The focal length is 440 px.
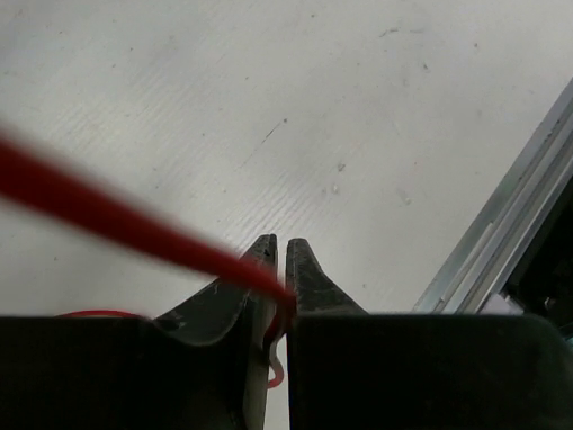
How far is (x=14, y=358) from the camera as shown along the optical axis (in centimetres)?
3.4

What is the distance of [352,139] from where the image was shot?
0.295 meters

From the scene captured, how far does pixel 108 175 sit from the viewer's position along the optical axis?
24.7 centimetres

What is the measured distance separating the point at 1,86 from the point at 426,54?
0.268 metres

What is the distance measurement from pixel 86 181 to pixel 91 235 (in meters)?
0.030

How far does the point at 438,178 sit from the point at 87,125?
0.765 ft

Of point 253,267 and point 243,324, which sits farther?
point 253,267

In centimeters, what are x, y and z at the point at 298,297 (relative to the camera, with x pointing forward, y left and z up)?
(9.2, -0.3, -1.7)

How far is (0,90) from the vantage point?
230 millimetres

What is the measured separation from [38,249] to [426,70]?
273 millimetres

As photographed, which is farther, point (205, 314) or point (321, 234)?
point (321, 234)

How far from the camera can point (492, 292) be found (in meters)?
0.335

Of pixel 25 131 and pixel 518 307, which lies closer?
pixel 25 131

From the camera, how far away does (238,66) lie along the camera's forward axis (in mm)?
269

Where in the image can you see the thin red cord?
(81,199)

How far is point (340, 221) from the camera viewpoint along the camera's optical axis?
0.293 meters

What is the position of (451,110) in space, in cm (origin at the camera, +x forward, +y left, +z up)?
(32.0, -12.3, 7.7)

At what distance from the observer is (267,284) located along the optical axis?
100mm
